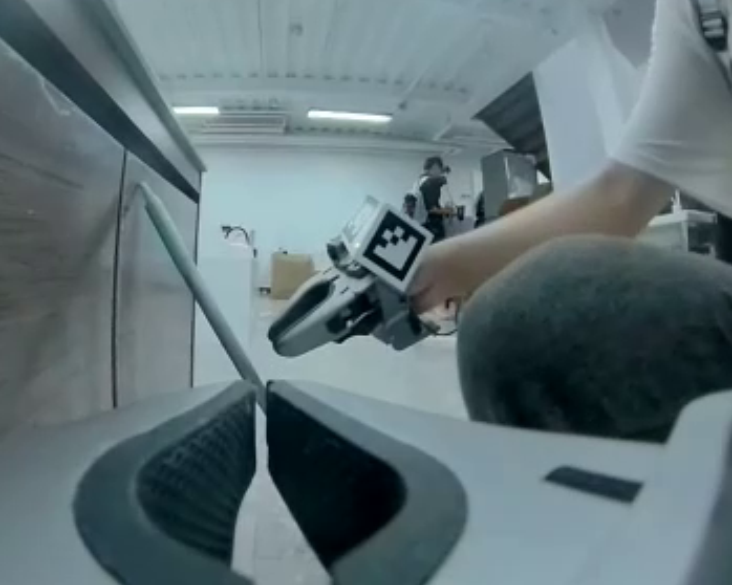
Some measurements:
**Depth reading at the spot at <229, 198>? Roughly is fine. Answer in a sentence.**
The depth is 15 feet.

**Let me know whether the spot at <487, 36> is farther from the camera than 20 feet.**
no

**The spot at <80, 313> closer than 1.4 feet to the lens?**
yes

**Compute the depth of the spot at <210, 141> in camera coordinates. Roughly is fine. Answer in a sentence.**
The camera is 14 feet from the spot at <210, 141>.

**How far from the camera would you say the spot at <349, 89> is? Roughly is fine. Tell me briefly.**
Approximately 12 feet.

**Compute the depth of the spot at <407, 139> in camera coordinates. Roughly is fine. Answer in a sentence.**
The camera is 17 feet from the spot at <407, 139>.

